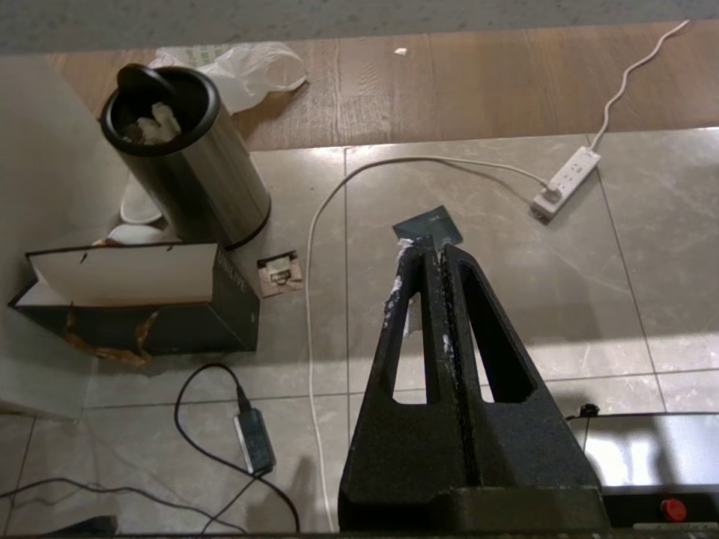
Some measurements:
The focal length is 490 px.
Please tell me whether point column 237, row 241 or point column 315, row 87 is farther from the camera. Point column 315, row 87
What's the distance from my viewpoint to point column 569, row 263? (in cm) About 104.8 centimeters
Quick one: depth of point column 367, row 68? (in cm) About 136.9 centimeters
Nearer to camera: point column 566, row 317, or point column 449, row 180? Point column 566, row 317
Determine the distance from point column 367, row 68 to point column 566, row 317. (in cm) About 87.3 centimeters
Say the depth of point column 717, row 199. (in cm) About 108.1 centimeters
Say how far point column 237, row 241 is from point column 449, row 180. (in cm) About 52.2 centimeters
